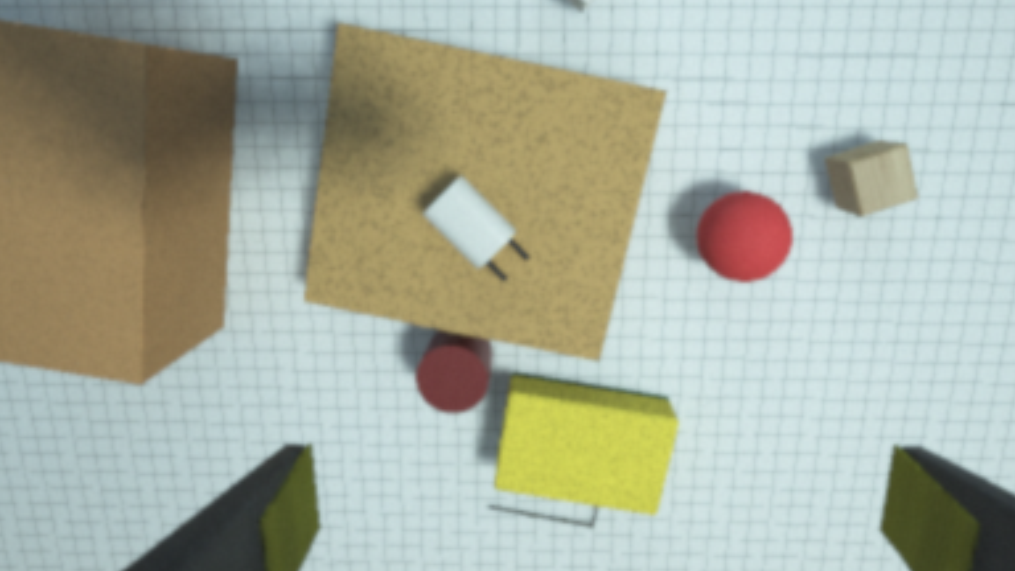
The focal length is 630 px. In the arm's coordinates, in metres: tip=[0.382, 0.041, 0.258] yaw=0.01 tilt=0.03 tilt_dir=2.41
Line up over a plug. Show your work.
Plug: pixel (471, 226)
Going straight down, the gripper lands at: (559, 213)
Gap right in the image ≈ -0.052 m
Gap up in the image ≈ -0.002 m
Image right, in the arm's axes = (cos(yaw), sin(yaw)) = (cos(0.01), sin(0.01)) = (1.000, 0.010)
Image up, in the arm's axes = (-sin(yaw), cos(yaw)) = (-0.010, 1.000)
Move = gap right · image right + gap up · image up = -0.052 · (1.000, 0.010) + (-0.002) · (-0.010, 1.000) = (-0.052, -0.003) m
New position = tip + move = (0.382, 0.041) + (-0.052, -0.003) = (0.330, 0.038) m
Length of the move = √((-0.052)² + (-0.003)²) = 0.052 m
Lined up before the move (within 0.02 m)? 0.052 ≥ 0.02, so no
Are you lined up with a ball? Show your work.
Ball: pixel (744, 236)
Going straight down, the gripper lands at: (559, 213)
Gap right in the image ≈ 0.106 m
Gap up in the image ≈ -0.009 m
Image right, in the arm's axes = (cos(yaw), sin(yaw)) = (cos(0.01), sin(0.01)) = (1.000, 0.010)
Image up, in the arm's axes = (-sin(yaw), cos(yaw)) = (-0.010, 1.000)
Move = gap right · image right + gap up · image up = 0.106 · (1.000, 0.010) + (-0.009) · (-0.010, 1.000) = (0.106, -0.008) m
New position = tip + move = (0.382, 0.041) + (0.106, -0.008) = (0.488, 0.033) m
Length of the move = √(0.106² + (-0.008)²) = 0.106 m
Lined up (within 0.02 m)? 0.106 ≥ 0.02, so no
